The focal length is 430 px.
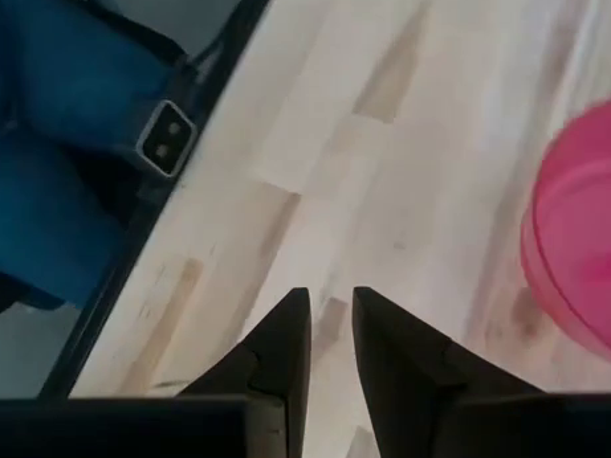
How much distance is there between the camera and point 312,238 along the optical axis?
289 millimetres

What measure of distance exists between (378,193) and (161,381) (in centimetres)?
18.9

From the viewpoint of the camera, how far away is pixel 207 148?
0.33m

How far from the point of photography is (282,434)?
0.05 m

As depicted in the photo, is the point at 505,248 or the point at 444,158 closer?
the point at 505,248

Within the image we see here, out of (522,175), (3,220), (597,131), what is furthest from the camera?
(3,220)

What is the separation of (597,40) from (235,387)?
0.34 meters

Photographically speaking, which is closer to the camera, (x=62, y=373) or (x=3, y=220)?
(x=62, y=373)

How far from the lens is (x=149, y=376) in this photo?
282 mm

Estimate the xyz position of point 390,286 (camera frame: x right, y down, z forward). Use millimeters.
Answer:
(52, 36, 269)

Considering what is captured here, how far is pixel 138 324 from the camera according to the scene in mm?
294

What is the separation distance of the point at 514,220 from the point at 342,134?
12.6cm

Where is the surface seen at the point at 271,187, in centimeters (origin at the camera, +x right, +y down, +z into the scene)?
(-2.5, -2.9, 30.6)

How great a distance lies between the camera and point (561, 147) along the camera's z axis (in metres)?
0.18

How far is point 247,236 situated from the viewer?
299 millimetres

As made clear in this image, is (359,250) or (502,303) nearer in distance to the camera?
(502,303)

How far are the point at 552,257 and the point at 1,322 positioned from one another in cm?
135.9

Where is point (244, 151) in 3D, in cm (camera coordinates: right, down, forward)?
(-4.5, -5.7, 32.0)

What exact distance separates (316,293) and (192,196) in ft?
0.39

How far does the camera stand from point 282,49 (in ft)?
1.12

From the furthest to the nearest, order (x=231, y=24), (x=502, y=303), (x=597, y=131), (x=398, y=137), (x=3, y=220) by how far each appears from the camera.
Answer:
(x=3, y=220) > (x=231, y=24) > (x=398, y=137) > (x=502, y=303) > (x=597, y=131)

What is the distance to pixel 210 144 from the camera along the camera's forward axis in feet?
1.07

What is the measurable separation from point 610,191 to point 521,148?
9.3cm
